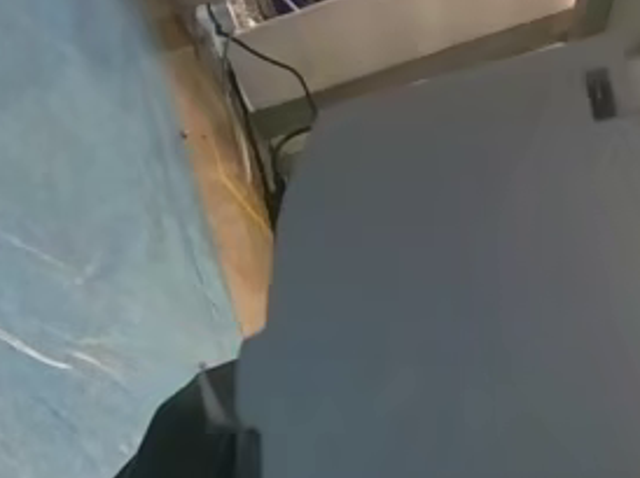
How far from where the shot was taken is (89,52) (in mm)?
474

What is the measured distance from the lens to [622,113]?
73 mm

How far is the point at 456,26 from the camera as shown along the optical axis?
1.03 meters

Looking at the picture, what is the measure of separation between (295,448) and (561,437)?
1.9 centimetres

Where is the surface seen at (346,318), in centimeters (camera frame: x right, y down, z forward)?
(0.2, 0.6, 7.1)

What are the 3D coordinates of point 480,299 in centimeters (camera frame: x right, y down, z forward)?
(1.2, 0.5, 6.8)

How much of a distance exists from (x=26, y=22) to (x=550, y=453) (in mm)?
366

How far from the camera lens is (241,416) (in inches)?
2.78

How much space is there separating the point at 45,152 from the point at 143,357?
0.283 ft

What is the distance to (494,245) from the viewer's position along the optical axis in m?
0.07

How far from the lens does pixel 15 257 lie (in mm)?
283

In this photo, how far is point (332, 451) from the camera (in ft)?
0.22

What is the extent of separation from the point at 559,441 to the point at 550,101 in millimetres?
29

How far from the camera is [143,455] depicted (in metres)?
0.08

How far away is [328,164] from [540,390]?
2.7 cm

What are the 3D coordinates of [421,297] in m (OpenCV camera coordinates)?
(0.008, 0.005, 0.069)

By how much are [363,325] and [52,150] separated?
307 millimetres

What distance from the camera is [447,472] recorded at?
0.208 feet
